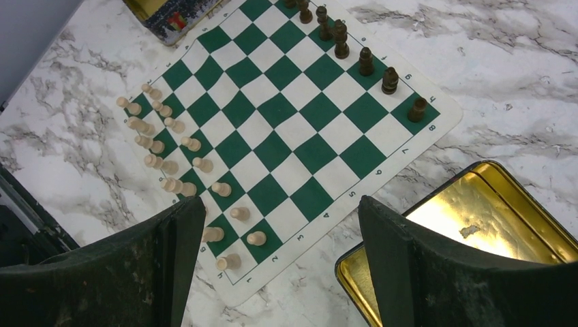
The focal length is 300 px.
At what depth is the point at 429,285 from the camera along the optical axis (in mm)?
74

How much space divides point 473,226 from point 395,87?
0.16 m

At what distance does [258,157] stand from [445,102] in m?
0.22

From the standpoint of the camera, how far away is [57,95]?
0.47 meters

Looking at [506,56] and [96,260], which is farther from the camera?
[506,56]

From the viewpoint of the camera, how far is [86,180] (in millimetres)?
417

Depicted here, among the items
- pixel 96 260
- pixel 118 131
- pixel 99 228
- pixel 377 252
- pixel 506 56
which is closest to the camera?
pixel 96 260

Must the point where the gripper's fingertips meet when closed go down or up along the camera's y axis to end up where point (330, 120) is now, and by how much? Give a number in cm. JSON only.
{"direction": "up", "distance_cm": 7.0}

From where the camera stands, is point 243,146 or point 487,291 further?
point 243,146

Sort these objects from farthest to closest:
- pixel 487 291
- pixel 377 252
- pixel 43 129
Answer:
1. pixel 43 129
2. pixel 377 252
3. pixel 487 291

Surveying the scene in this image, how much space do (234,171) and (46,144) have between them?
325 millimetres

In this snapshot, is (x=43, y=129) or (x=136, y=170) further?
(x=43, y=129)

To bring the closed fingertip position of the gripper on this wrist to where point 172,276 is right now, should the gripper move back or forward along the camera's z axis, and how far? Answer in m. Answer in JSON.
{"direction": "back", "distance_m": 0.039}

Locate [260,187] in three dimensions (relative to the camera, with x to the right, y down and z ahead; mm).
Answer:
(-36, 26, 347)

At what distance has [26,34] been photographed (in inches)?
20.10

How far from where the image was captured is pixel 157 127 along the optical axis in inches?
15.90

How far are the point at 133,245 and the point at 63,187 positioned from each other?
442 millimetres

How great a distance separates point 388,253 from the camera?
0.10 meters

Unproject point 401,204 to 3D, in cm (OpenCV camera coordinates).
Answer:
(11.5, 4.1, 30.7)

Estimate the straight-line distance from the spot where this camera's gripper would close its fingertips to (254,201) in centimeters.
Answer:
20.1

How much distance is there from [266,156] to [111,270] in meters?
0.28

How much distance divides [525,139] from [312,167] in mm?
216

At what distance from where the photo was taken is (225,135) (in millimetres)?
375

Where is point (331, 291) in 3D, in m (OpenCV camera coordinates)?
(0.042, 0.131, 0.304)

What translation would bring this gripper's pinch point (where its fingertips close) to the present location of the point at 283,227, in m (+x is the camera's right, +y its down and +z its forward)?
(-0.003, 0.050, 0.181)

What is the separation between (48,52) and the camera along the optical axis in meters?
0.50

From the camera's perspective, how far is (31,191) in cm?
43.8
